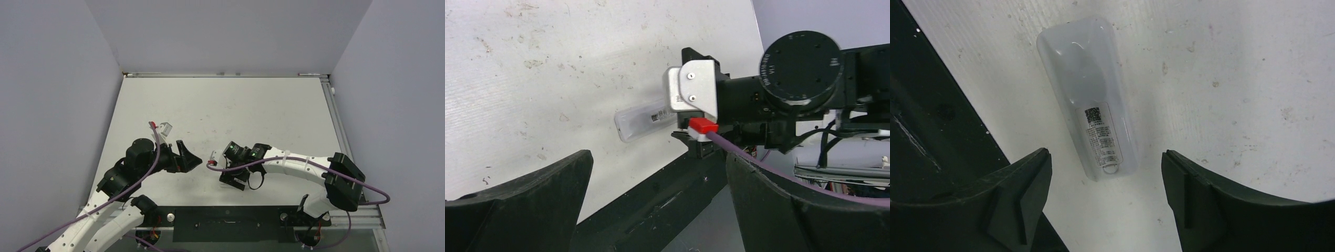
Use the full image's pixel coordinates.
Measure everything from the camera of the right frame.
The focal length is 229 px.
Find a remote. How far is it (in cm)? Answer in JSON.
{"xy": [1087, 89], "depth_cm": 15.8}
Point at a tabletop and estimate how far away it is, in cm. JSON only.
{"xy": [1230, 79], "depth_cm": 18.1}
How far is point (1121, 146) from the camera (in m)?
0.18
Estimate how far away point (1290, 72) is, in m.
0.18
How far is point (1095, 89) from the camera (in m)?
0.16
